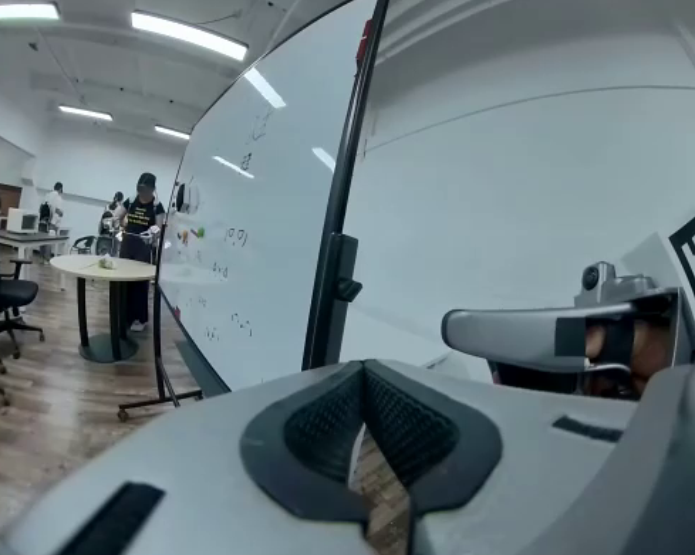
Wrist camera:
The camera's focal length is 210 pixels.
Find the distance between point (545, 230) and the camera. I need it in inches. Around 28.9in.
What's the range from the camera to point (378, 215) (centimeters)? Around 155.3cm.
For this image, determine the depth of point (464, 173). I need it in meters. Around 1.058m.
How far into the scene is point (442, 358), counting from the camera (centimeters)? Around 100.1cm.
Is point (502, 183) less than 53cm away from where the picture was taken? No.
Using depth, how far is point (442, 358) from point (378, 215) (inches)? Around 42.2in.
